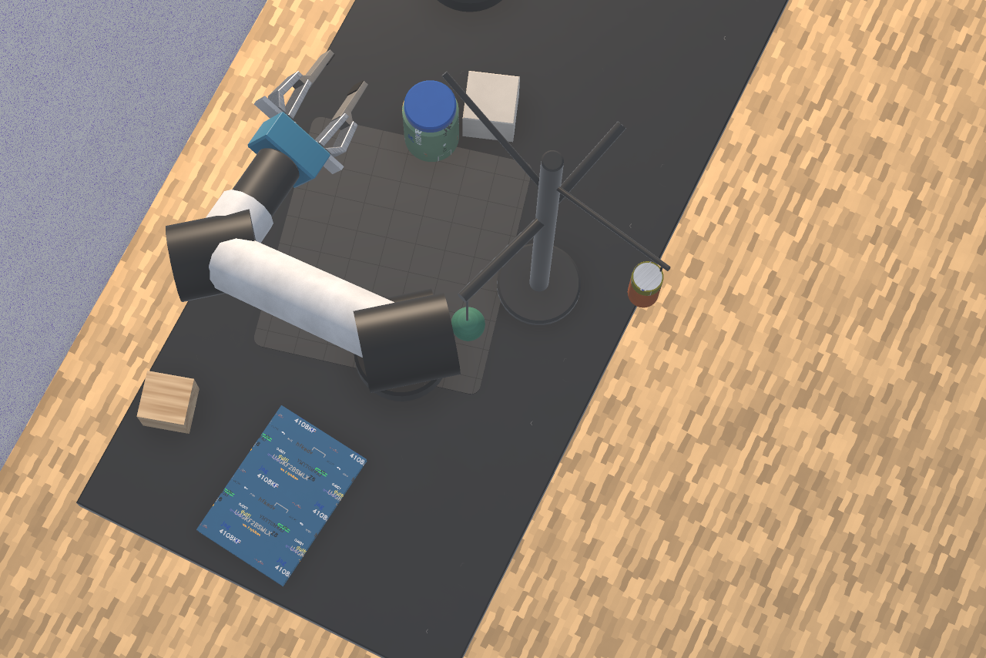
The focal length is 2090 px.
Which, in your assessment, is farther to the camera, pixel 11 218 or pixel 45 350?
pixel 45 350

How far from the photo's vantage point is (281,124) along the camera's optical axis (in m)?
2.394

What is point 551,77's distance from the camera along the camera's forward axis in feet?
8.742

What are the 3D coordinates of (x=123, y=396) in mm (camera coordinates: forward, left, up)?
(3441, 609, -111)

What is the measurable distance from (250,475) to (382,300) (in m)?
0.437

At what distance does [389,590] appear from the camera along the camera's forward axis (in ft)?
8.176

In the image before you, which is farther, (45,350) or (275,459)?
(45,350)

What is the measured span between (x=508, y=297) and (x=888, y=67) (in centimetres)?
129.7

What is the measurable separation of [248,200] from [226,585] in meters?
1.170

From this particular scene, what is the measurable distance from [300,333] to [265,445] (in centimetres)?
14.9

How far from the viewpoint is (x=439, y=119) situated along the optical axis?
8.275ft

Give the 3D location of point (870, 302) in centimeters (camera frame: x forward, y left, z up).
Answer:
(349.6, -63.2, 4.5)

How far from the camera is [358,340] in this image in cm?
216.0

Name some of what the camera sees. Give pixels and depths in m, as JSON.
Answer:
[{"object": "ball", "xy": [468, 326], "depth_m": 2.400}, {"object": "battery", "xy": [645, 284], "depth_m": 2.147}]

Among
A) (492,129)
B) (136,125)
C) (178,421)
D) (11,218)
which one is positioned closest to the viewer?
(492,129)

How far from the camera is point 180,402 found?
2.498m

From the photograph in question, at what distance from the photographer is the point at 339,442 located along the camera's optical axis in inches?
99.52

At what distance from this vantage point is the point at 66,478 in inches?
134.05
